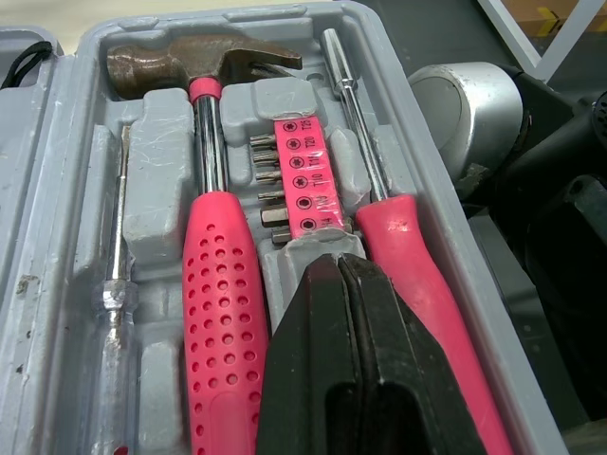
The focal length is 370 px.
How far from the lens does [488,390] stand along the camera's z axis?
85 mm

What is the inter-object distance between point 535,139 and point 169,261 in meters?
0.219

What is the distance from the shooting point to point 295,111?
0.128 m

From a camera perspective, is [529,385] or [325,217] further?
[325,217]

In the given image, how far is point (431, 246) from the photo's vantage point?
111 millimetres

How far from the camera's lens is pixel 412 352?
0.200ft

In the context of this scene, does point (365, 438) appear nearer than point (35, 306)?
Yes

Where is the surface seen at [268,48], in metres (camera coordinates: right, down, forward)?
(-0.014, -0.069, 0.142)

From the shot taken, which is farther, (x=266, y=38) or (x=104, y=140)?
(x=266, y=38)

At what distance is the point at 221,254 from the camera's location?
0.337ft

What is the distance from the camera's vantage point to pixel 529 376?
0.282ft

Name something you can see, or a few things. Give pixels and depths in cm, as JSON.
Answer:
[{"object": "pink-handled screwdriver", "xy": [417, 275], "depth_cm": 9.9}, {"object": "bit holder", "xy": [301, 181], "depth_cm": 11.6}, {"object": "hammer", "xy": [212, 285], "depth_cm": 9.7}]

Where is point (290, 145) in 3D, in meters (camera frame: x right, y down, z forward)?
(-0.005, -0.027, 0.122)

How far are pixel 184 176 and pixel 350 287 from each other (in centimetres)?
6.6

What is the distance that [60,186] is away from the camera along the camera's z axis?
109 mm

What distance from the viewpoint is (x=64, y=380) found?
0.285 ft

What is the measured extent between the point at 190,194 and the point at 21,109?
6.8cm
